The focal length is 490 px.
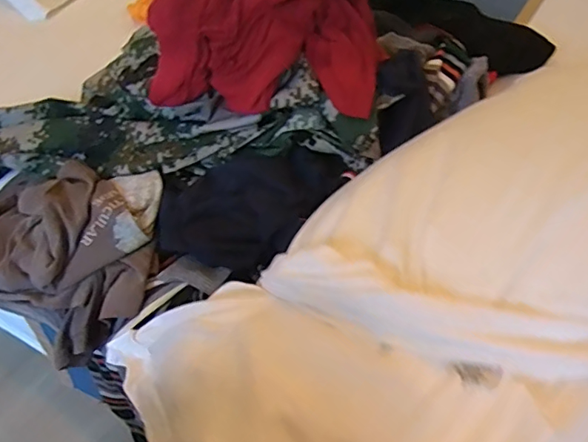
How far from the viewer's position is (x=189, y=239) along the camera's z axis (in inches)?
22.42

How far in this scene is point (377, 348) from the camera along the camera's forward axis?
1.039 feet

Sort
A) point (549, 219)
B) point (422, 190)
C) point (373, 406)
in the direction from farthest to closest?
1. point (422, 190)
2. point (549, 219)
3. point (373, 406)

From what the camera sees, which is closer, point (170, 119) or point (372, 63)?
point (372, 63)

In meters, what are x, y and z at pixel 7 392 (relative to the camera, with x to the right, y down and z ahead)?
(-0.614, 0.368, 1.110)

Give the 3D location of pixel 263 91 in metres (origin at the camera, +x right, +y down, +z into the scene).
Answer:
(-0.035, -0.149, 0.573)

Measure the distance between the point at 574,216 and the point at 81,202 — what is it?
0.520 m

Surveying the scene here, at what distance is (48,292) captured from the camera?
574 millimetres

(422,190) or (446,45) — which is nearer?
(422,190)

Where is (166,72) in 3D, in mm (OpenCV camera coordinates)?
(-155, -181, 615)

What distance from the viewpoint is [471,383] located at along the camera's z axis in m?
0.289

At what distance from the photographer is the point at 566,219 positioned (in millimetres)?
342

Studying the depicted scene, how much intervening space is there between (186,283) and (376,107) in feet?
0.986

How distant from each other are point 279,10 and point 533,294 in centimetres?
42.8

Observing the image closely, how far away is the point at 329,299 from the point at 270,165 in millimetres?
283

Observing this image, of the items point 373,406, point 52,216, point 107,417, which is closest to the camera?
point 373,406

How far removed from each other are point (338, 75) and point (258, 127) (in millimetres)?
112

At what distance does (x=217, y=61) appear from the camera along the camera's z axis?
1.925ft

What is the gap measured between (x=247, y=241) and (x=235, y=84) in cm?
18.9

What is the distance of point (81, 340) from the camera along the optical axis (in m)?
0.565

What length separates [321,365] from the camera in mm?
321

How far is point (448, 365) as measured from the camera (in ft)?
0.972

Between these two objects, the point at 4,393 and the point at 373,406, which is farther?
the point at 4,393
